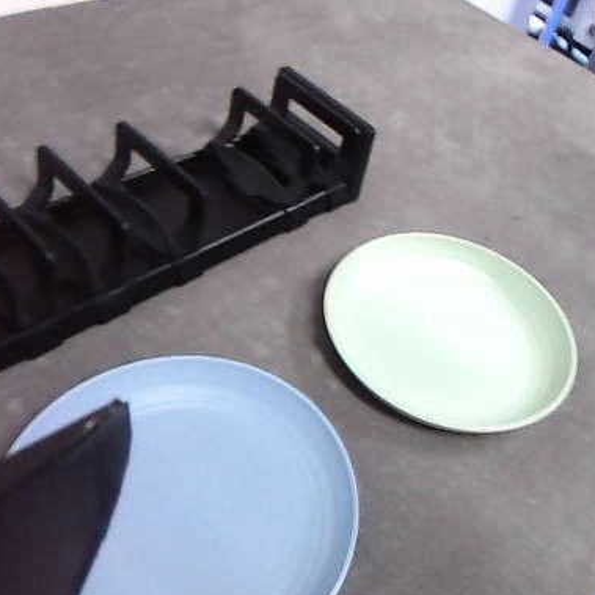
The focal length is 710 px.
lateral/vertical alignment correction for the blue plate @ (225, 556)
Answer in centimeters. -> 8.3 left; 21.9 down
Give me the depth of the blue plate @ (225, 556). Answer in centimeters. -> 40.5
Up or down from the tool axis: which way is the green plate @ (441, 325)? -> down
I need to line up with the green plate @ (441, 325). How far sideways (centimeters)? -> 5.7 right
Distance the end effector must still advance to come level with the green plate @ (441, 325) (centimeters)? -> 41.2
